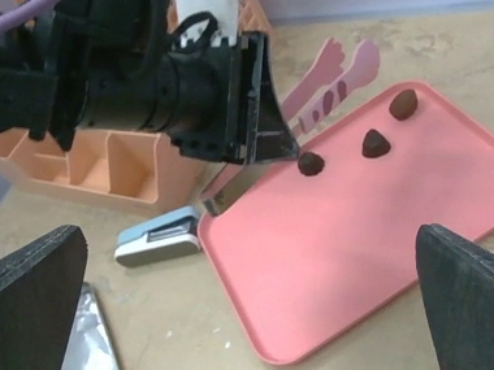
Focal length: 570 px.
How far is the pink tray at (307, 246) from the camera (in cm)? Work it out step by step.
Real span ≈ 30.9 cm
Edge pixels: (231, 301), (484, 128)
Span in pixels = √((484 - 231)² + (301 - 128)²) = 306 px
Distance = focal length × real span / span in pixels = 570 × 30.9 / 306 = 57.6 cm
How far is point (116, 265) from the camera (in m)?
0.67
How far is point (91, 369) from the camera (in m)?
0.59
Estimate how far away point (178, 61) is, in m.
0.39
